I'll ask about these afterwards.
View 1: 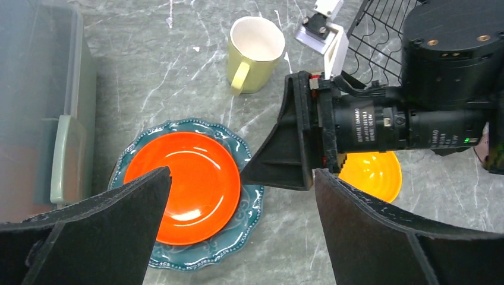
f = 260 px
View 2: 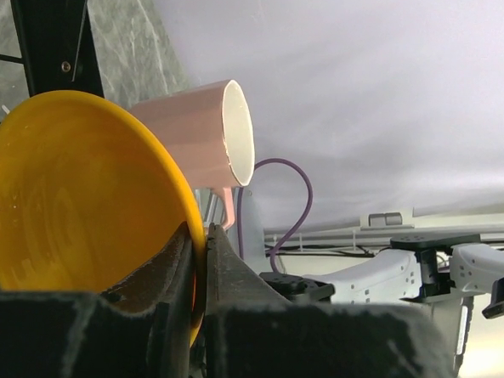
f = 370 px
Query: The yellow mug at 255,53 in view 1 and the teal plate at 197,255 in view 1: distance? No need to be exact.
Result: Roughly 30 centimeters.
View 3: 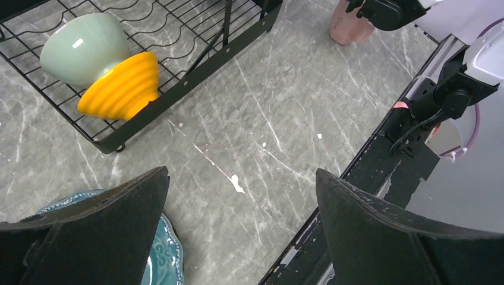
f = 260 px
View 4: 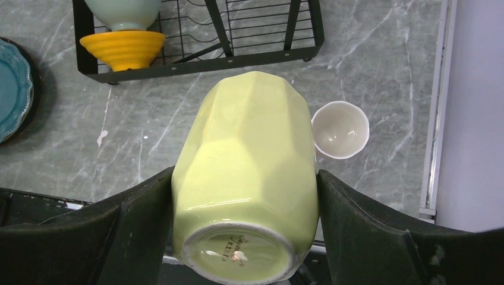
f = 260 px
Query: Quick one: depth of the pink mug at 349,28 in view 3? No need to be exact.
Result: Roughly 50 centimeters.
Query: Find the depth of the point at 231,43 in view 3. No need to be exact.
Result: Roughly 44 centimeters.
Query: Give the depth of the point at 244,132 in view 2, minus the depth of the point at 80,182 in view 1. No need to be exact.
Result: 5 centimeters.
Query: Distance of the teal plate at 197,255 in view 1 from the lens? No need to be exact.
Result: Roughly 32 centimeters.
